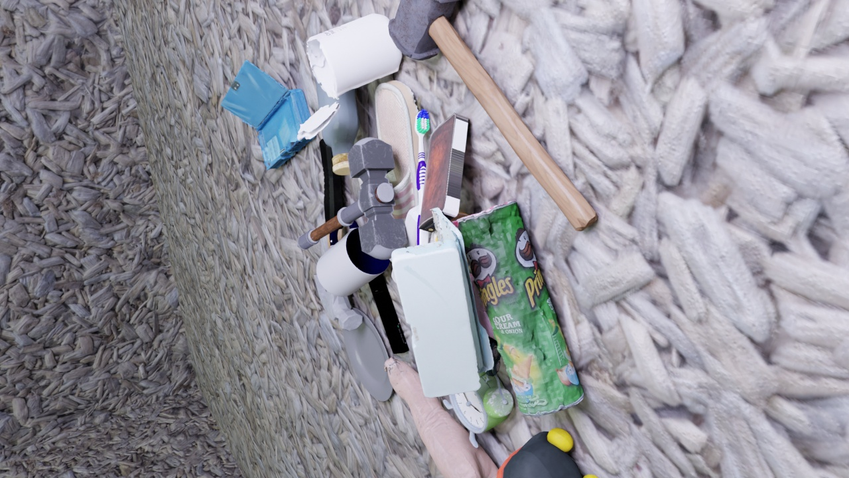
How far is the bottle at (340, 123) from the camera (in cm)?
86.0
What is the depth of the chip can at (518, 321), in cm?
64.7
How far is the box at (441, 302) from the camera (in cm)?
65.4
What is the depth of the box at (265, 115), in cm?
112.1
